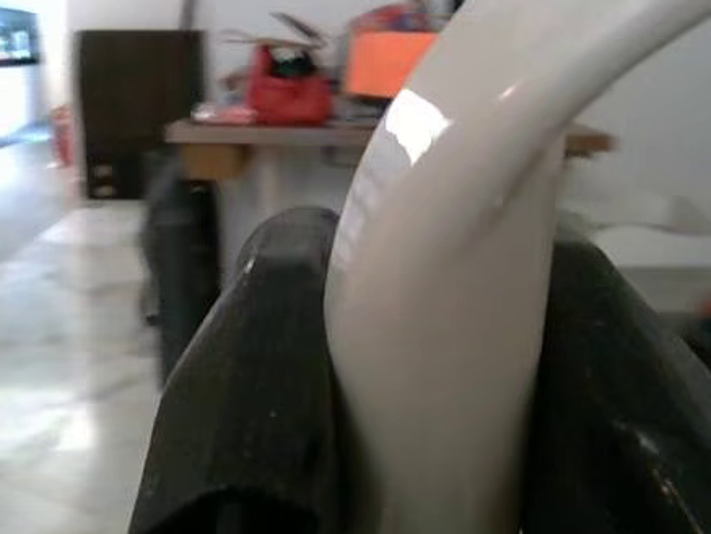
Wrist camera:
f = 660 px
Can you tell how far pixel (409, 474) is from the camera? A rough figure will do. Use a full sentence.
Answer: Relative to the camera, pixel (409, 474) sits at a depth of 0.07 m.
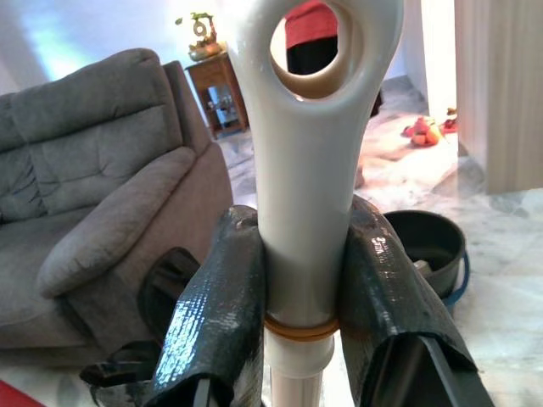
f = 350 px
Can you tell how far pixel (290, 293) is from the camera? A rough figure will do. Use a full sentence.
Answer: Relative to the camera, pixel (290, 293) sits at a depth of 0.08 m.
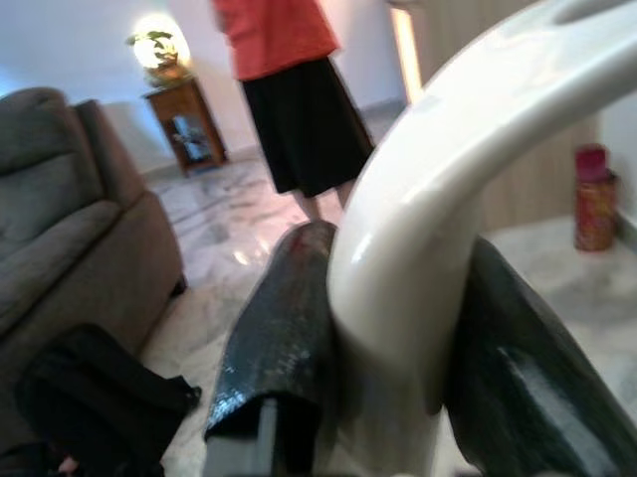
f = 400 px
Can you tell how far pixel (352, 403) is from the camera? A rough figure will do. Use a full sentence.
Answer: Relative to the camera, pixel (352, 403) sits at a depth of 0.07 m.
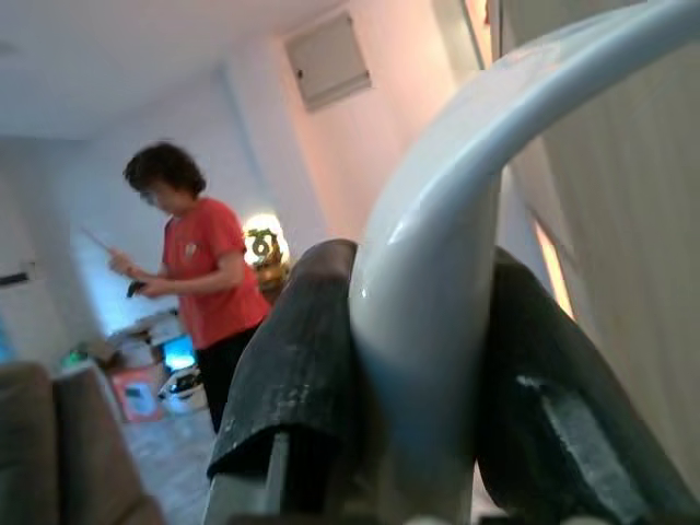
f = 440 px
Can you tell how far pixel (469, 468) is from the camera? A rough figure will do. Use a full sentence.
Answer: Relative to the camera, pixel (469, 468) sits at a depth of 0.07 m.
